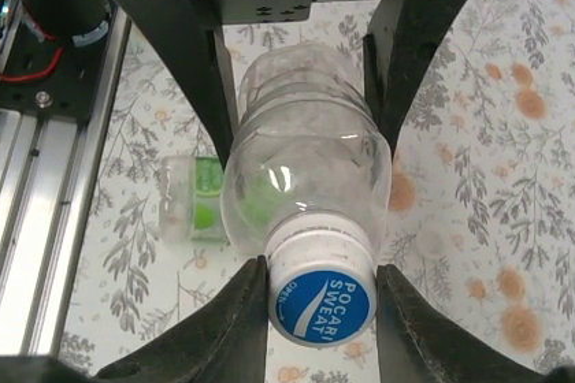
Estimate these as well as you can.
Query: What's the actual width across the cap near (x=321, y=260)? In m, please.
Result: 0.027
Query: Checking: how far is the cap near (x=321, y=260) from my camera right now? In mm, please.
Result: 137
